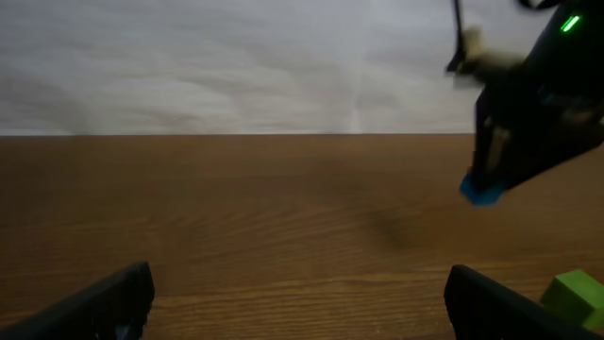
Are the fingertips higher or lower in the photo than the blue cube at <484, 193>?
In the photo, the fingertips appear lower than the blue cube at <484, 193>.

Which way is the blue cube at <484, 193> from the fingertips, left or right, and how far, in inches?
That's 6.2 in right.

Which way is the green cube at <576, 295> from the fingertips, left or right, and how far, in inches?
That's 7.5 in right.

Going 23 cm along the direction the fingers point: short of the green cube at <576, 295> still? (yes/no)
No.

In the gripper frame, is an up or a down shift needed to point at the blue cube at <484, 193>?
The gripper should go down.

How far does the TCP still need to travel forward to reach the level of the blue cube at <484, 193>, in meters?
0.173 m or so.

